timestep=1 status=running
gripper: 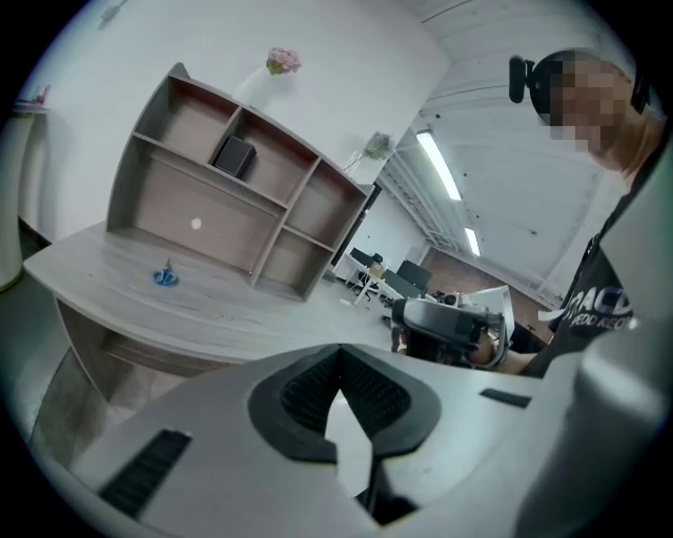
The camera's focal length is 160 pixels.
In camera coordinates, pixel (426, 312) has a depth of 12.3 cm.
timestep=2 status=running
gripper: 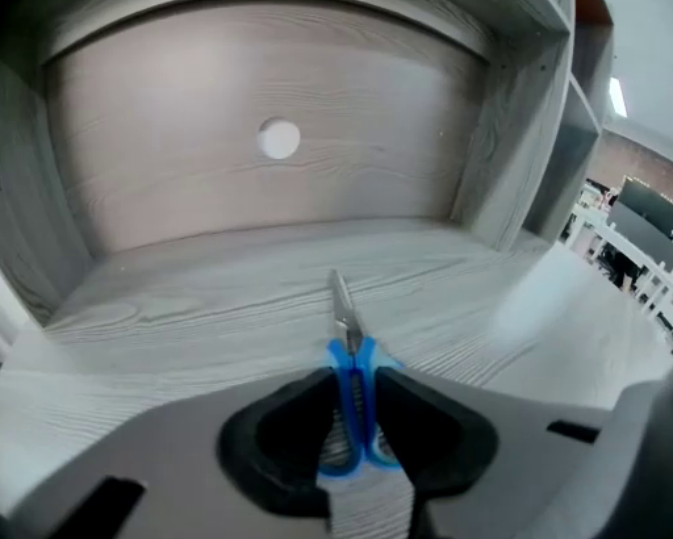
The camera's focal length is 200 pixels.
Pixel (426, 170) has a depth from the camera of 28.2 cm.
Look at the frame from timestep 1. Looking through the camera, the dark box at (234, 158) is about 35.7 cm away.
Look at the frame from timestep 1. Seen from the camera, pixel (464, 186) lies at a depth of 195.5 cm.
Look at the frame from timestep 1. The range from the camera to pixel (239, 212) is 51.4 cm.
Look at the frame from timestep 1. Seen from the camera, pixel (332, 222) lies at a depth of 69.2 cm.
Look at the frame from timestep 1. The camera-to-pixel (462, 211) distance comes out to 254.1 cm.
